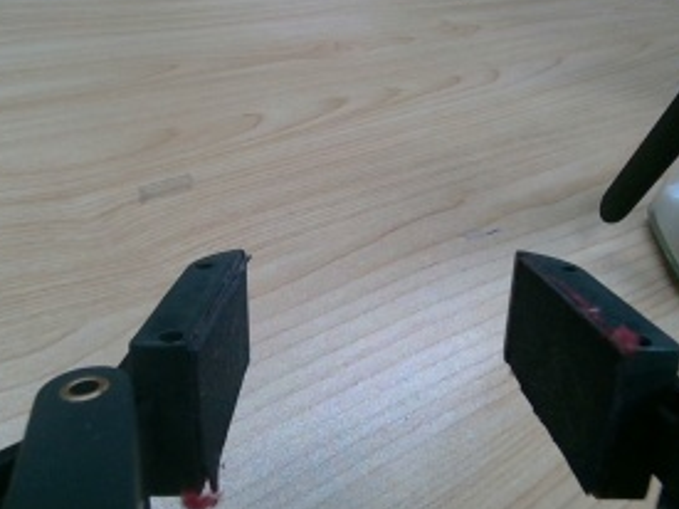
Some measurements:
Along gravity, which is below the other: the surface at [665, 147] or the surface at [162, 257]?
The surface at [162, 257].
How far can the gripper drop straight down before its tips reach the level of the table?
5.0 centimetres.
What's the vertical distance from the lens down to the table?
13.0 centimetres.
